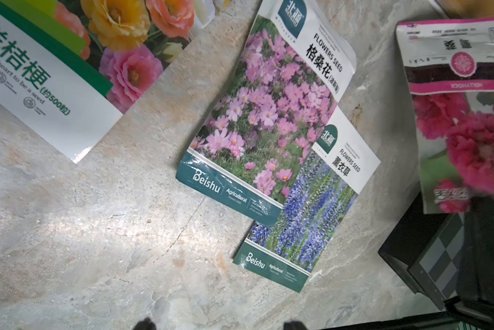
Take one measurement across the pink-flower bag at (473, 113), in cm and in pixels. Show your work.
Actual size ≈ 16.2 cm
Opposite edges: (458, 19), (486, 195)
Size in pixels = √((486 - 458)² + (195 - 19)²) = 178 px
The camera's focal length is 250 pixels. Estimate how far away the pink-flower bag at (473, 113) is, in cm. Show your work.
Depth = focal length × actual size / size in pixels = 250 × 16.2 / 178 = 22.8 cm
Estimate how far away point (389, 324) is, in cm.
43.5
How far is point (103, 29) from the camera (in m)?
0.148
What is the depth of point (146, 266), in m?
0.210
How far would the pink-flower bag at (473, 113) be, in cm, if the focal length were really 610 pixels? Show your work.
Depth = focal length × actual size / size in pixels = 610 × 16.2 / 178 = 55.5 cm
